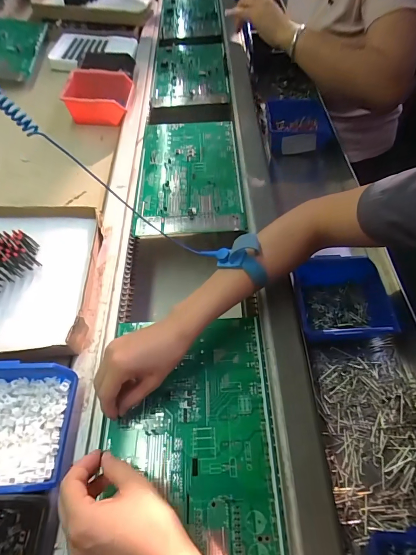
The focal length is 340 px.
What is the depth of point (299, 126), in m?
0.69
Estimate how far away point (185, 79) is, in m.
0.84
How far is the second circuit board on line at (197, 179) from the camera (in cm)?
62.8
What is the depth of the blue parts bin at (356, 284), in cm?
48.0
